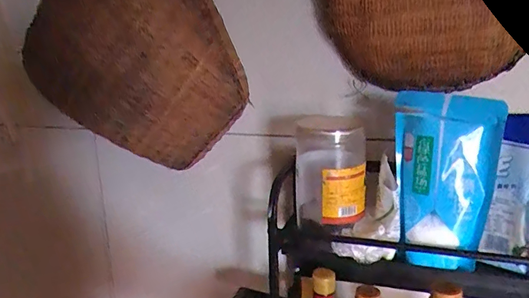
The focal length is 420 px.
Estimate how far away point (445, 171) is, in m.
0.446
